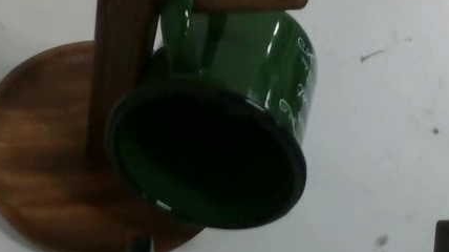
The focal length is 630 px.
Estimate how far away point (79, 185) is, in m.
0.360
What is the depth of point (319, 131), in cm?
42.0
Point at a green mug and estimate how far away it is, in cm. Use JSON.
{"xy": [206, 139], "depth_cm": 34.9}
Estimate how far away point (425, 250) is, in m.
0.394
